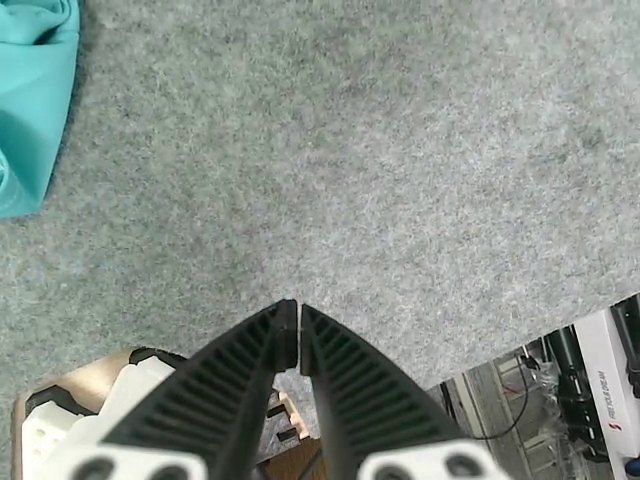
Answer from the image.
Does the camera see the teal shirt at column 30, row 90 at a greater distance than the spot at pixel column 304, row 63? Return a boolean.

False

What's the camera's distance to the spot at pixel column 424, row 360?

261 millimetres

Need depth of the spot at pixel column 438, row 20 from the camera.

219 millimetres

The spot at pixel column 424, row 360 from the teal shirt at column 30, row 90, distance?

233 millimetres

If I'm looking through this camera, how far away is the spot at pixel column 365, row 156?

228 millimetres

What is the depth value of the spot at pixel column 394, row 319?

252 millimetres

